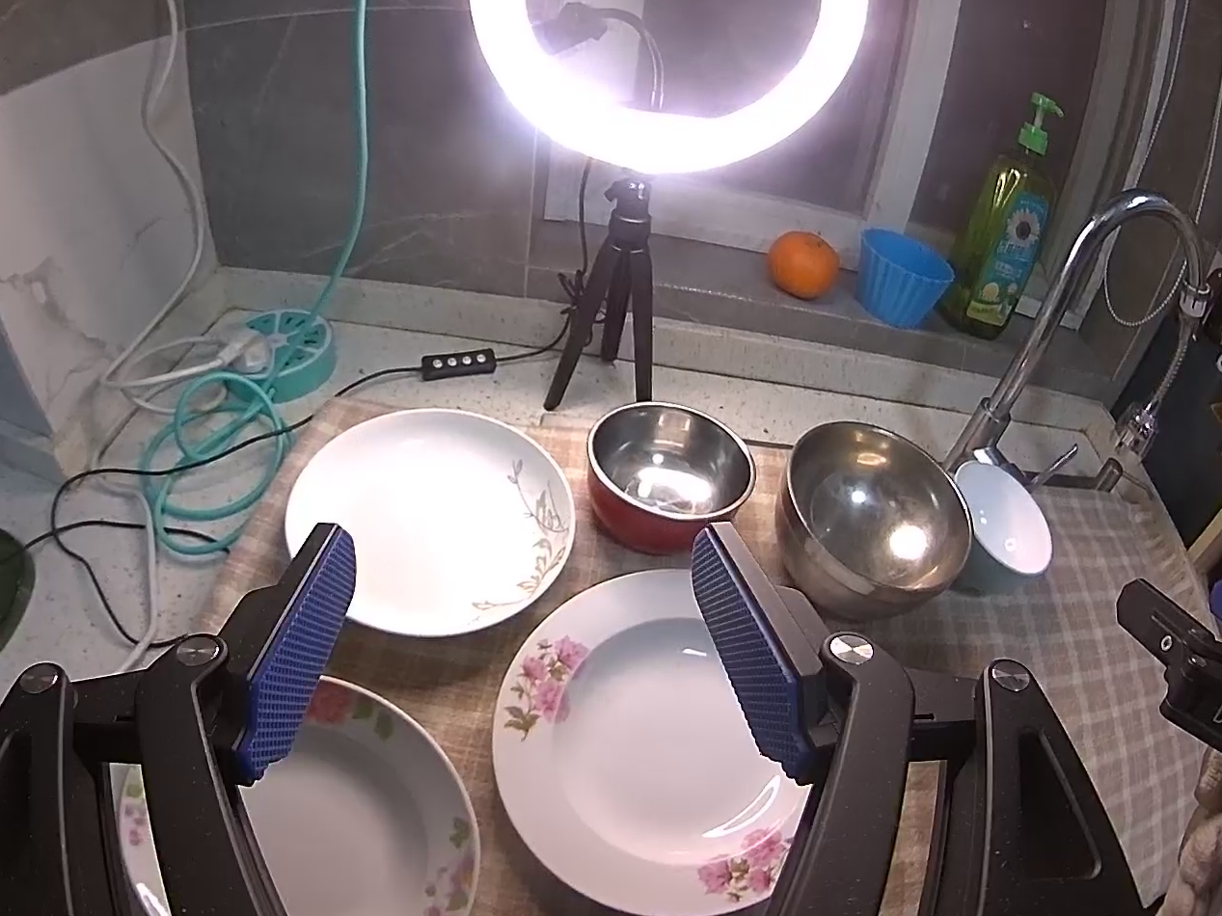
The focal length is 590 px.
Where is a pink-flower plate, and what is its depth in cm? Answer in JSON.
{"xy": [642, 747], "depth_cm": 26.6}
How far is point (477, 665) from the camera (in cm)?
30.7
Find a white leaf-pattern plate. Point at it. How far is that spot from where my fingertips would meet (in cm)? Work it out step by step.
Where the fingertips would meet: at (524, 528), depth: about 13.1 cm
White leaf-pattern plate: at (430, 521), depth: about 38.4 cm
Ahead = object depth - fingertip depth = 38.4 - 13.1 = 25.3 cm
Right of the fingertips: about -6.3 cm
Down from the fingertips: about 6.3 cm
Straight-line distance = sqrt(ahead^2 + right^2 + down^2) = sqrt(25.3^2 + (-6.3)^2 + 6.3^2) = 26.8 cm
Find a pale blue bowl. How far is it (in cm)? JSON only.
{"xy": [1009, 525], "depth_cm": 34.2}
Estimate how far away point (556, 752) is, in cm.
25.3
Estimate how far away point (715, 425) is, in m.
0.40
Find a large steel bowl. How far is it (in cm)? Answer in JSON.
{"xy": [874, 516], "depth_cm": 35.9}
